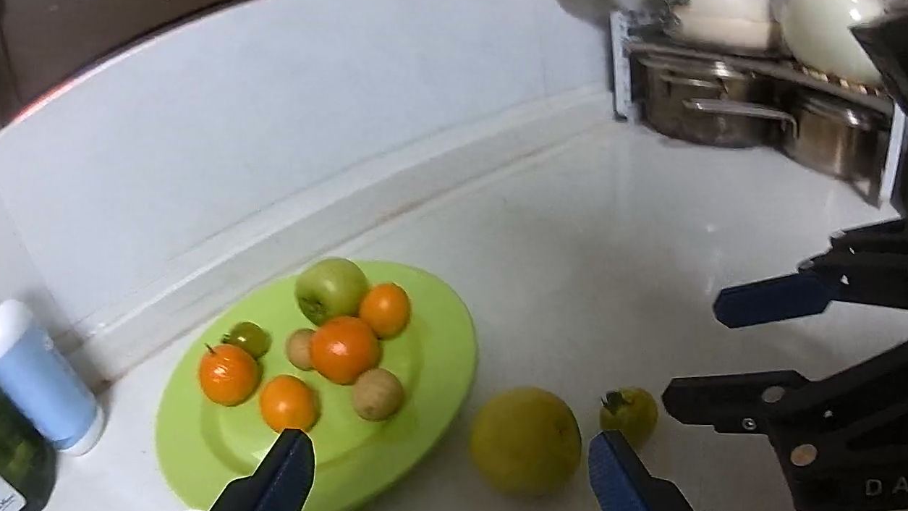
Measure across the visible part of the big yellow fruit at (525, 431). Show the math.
Real size ≈ 4.8 cm
Edge pixels: (525, 387), (525, 498)
Size in the image = 498 − 387 = 111 px
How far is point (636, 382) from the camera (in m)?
0.236
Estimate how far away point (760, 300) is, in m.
0.154
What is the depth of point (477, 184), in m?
0.471
